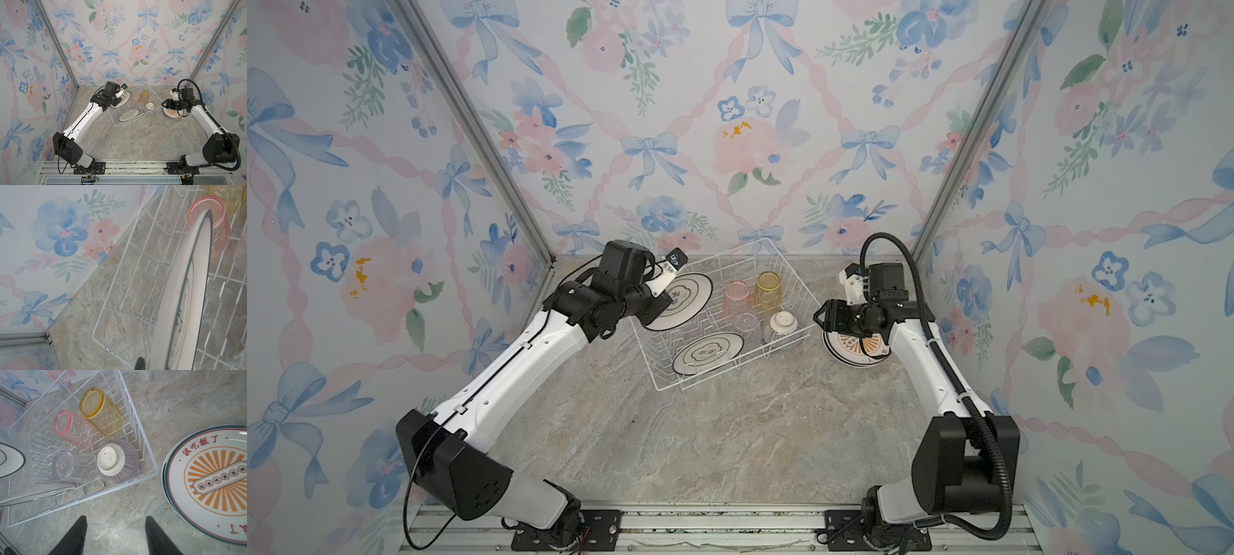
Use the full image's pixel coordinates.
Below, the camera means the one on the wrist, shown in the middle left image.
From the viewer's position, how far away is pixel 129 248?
472 millimetres

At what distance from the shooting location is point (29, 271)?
459 millimetres

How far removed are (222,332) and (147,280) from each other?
212 millimetres

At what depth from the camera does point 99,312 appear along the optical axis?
0.481 meters

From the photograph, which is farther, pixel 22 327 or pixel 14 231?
pixel 22 327

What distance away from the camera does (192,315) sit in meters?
0.169

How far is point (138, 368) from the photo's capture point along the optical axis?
81 millimetres

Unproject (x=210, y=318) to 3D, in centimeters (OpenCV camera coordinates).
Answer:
(18.7, 8.3, 29.2)

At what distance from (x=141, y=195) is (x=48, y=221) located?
27.0 centimetres

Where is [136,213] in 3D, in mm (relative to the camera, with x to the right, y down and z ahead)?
(48, -199, 500)

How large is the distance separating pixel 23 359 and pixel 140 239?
53.6cm

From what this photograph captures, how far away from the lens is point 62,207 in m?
0.396

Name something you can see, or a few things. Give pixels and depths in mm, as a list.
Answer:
- dark-rimmed plate (182,293): 72 mm

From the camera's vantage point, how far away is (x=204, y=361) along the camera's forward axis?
0.282 meters

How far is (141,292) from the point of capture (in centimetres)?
40.8

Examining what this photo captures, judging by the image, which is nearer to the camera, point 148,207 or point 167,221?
point 167,221

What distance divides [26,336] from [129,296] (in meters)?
0.416

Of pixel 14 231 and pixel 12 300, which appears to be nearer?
pixel 14 231
